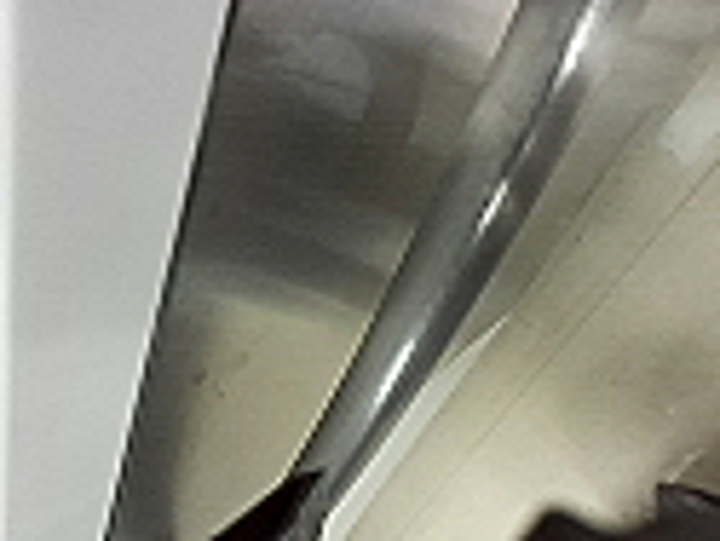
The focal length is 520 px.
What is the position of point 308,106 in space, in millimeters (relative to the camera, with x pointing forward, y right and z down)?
(151, -14, -47)

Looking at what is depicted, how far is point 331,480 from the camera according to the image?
0.168 meters

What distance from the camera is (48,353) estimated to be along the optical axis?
13.0 cm

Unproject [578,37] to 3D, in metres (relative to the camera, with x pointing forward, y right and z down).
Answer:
(0.144, 0.062, -0.067)

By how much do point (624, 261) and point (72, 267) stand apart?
860 millimetres

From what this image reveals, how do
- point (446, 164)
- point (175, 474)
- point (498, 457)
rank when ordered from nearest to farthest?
point (446, 164) → point (175, 474) → point (498, 457)

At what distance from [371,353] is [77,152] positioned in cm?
11.3

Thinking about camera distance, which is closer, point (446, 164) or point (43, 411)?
point (43, 411)

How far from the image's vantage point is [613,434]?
2.965 feet

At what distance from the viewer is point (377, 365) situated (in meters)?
0.187

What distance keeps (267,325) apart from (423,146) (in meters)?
0.097

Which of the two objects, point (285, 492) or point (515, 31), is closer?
point (285, 492)

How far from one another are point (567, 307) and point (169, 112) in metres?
0.889

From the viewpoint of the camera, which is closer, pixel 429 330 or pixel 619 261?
pixel 429 330

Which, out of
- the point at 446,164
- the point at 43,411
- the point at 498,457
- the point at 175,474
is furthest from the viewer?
the point at 498,457

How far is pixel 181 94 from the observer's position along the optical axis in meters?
0.118

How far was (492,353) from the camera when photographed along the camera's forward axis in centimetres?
101.9

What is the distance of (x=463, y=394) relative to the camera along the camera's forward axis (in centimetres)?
109.0

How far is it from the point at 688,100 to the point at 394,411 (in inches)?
30.01

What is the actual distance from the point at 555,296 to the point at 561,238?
108mm

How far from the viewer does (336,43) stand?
14.0 cm

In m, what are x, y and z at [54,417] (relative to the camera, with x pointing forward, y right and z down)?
(0.148, -0.082, 0.040)

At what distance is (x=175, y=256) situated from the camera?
6.02 inches
